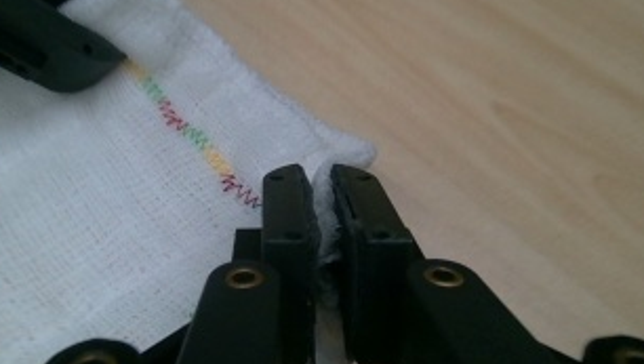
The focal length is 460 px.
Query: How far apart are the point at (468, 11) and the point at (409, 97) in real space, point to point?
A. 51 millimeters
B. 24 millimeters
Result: A.
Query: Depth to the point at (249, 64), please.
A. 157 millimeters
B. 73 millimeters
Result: A.
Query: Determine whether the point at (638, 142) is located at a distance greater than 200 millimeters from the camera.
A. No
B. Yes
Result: A.
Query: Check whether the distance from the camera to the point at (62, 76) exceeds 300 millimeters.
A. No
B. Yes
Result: A.
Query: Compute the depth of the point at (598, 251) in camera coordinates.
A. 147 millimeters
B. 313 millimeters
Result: A.
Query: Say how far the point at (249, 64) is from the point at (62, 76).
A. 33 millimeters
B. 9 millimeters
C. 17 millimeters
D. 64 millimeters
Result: D.
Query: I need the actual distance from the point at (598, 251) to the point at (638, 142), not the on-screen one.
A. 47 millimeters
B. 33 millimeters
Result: A.
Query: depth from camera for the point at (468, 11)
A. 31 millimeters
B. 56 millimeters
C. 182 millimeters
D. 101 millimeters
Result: C.
